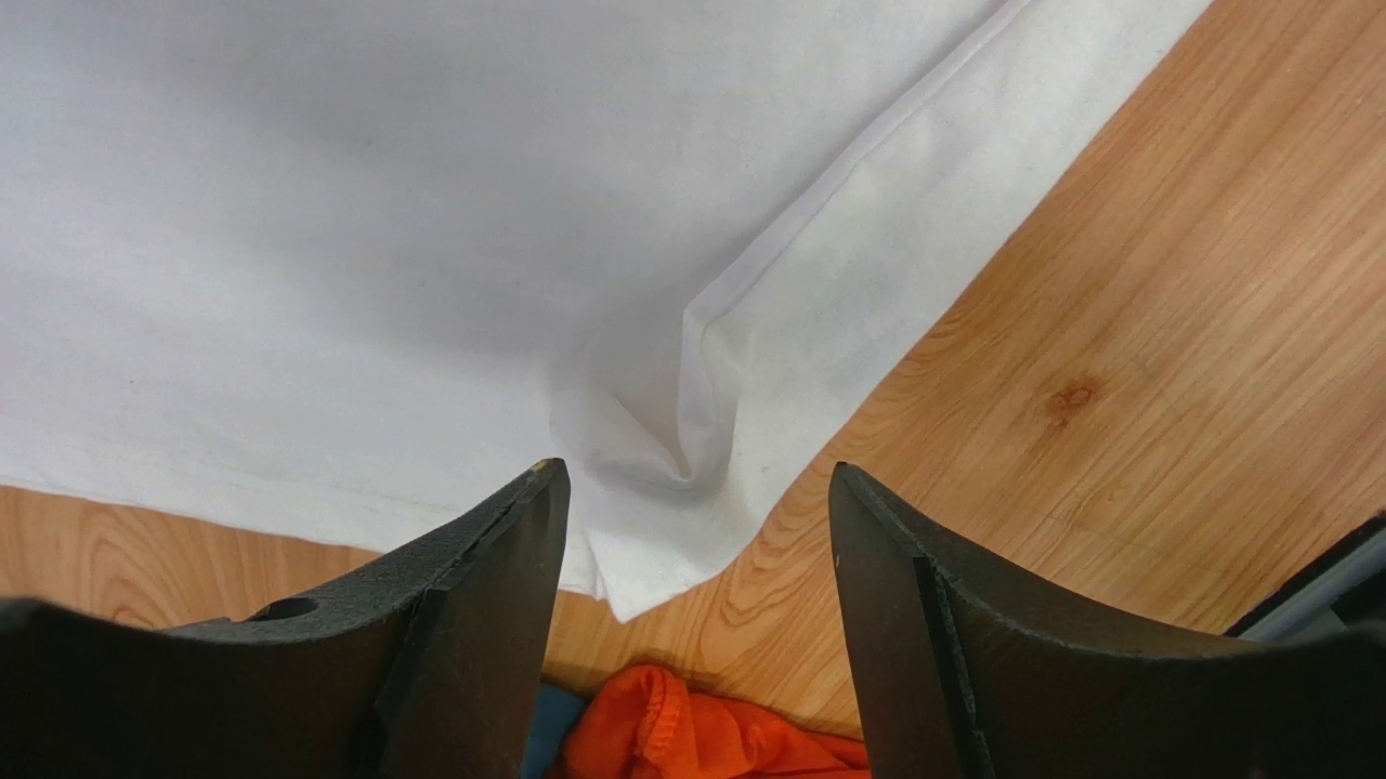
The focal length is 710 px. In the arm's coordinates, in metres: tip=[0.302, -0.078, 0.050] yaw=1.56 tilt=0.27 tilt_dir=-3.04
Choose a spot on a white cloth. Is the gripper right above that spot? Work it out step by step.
White cloth: at (392, 272)
Going straight down, the gripper lands at: (705, 387)
Offset right in the image ≈ -0.075 m
Offset up in the image ≈ 0.028 m
Image right, in the arm's axes = (cos(yaw), sin(yaw)) = (cos(1.56), sin(1.56)) = (0.011, 1.000)
Image up, in the arm's axes = (-sin(yaw), cos(yaw)) = (-1.000, 0.011)
Move = offset right × image right + offset up × image up = -0.075 × (0.011, 1.000) + 0.028 × (-1.000, 0.011) = (-0.029, -0.075) m
New position = tip + move = (0.302, -0.078) + (-0.029, -0.075) = (0.273, -0.153) m
Length of the move = √((-0.029)² + (-0.075)²) = 0.080 m
Lined up (within 0.02 m)? 0.080 ≥ 0.02, so no
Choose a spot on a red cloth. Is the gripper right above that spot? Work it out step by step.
Red cloth: at (656, 731)
Going straight down, the gripper lands at: (705, 387)
Offset right in the image ≈ -0.015 m
Offset up in the image ≈ -0.135 m
Image right, in the arm's axes = (cos(yaw), sin(yaw)) = (cos(1.56), sin(1.56)) = (0.011, 1.000)
Image up, in the arm's axes = (-sin(yaw), cos(yaw)) = (-1.000, 0.011)
Move = offset right × image right + offset up × image up = -0.015 × (0.011, 1.000) + (-0.135) × (-1.000, 0.011) = (0.135, -0.016) m
New position = tip + move = (0.302, -0.078) + (0.135, -0.016) = (0.437, -0.094) m
Length of the move = √(0.135² + (-0.016)²) = 0.136 m
Lined up (within 0.02 m)? 0.136 ≥ 0.02, so no
